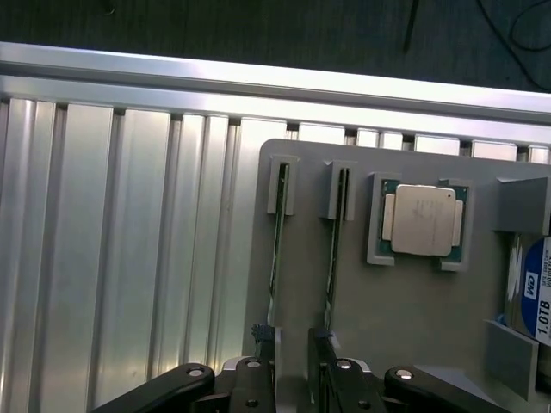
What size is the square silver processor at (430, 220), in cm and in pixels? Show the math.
Physical size: about 4.8 cm
Opposite edges: (383, 217), (459, 223)
Size in pixels = sqrt((459 - 383)^2 + (223 - 217)^2) = 76 px
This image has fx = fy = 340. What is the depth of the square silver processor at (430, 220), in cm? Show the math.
Depth = focal length * physical size / size in pixels = 340 * 4.8 / 76 = 21.5 cm
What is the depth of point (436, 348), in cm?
22.3
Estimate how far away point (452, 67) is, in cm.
109.4
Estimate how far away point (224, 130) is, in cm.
23.2
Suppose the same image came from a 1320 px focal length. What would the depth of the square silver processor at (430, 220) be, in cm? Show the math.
Depth = focal length * physical size / size in pixels = 1320 * 4.8 / 76 = 83.4 cm
